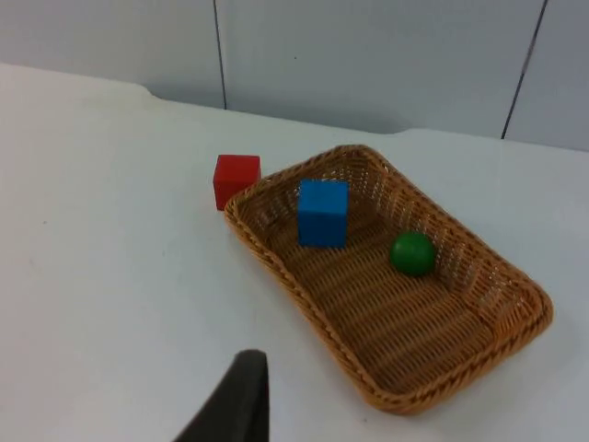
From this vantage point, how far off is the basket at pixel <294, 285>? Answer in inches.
19.6 inches
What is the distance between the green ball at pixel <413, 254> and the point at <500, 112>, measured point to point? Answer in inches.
11.6 inches
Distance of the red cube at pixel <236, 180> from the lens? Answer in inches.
24.5 inches
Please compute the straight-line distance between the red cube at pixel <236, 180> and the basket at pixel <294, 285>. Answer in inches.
7.0 inches
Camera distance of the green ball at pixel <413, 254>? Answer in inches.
21.5 inches
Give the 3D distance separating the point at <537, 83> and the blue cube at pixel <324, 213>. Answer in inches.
13.2 inches
